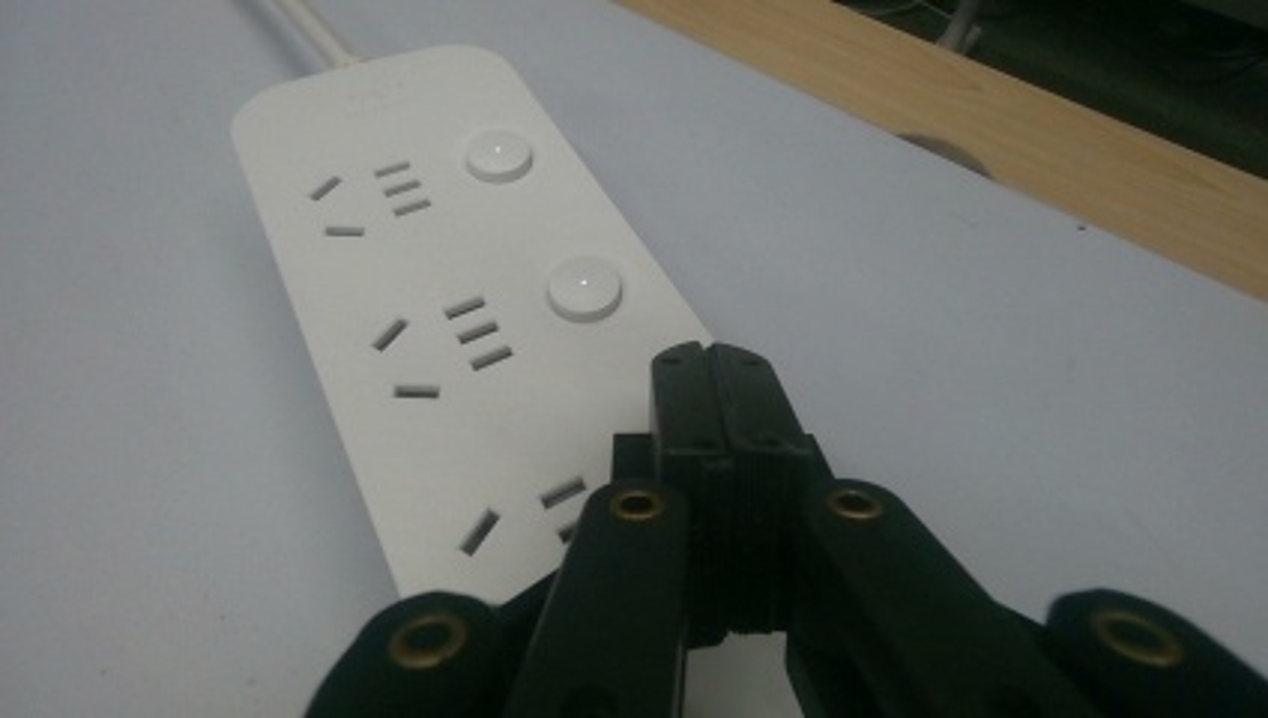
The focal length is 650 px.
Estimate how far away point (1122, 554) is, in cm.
14.0
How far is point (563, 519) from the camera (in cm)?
10.1
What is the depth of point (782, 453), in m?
0.07
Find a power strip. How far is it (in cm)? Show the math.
Location: (491, 306)
Edges: (319, 369), (644, 249)
Span in pixels = sqrt((644 - 319)^2 + (369 - 249)^2) = 346 px
Real span ≈ 6.5 cm
Distance = focal length * real span / span in pixels = 650 * 6.5 / 346 = 12.2 cm
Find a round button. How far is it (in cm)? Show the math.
Location: (584, 291)
Edges: (548, 290), (620, 290)
Span in pixels = 620 - 548 = 72 px
Real span ≈ 1.4 cm
Distance = focal length * real span / span in pixels = 650 * 1.4 / 72 = 12.6 cm
